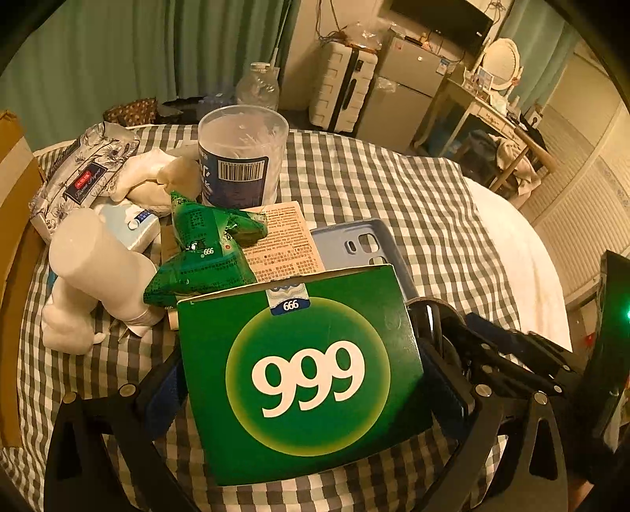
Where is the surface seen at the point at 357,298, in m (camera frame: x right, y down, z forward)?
(0.020, 0.011, 0.090)

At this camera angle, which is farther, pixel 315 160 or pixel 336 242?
pixel 315 160

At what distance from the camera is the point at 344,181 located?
0.785ft

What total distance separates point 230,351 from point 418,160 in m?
0.326

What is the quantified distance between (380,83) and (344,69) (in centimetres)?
22.2

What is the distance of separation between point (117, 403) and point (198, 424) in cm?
3.0

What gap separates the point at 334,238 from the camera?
0.201 metres

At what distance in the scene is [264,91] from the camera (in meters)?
0.996

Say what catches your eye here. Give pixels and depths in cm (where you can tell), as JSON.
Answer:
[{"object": "blue phone case", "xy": [354, 244], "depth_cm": 20.3}, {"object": "tissue pack", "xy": [83, 173]}, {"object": "white cloth", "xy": [154, 177], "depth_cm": 15.9}, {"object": "white bottle", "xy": [99, 264], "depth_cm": 7.0}, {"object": "cardboard box", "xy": [12, 236]}, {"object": "green sachet", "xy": [205, 248], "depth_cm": 10.7}]

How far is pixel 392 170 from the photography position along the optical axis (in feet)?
0.859

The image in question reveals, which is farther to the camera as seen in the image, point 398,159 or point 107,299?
point 398,159

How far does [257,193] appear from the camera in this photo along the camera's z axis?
0.159 metres

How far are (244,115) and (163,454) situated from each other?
0.230 m

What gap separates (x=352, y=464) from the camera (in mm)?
125

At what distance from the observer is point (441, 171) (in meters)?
0.277

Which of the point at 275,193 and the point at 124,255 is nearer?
the point at 124,255

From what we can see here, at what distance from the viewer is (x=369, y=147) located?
26.6cm

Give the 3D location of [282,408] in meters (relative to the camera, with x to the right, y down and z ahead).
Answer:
(-0.007, 0.047, 0.072)
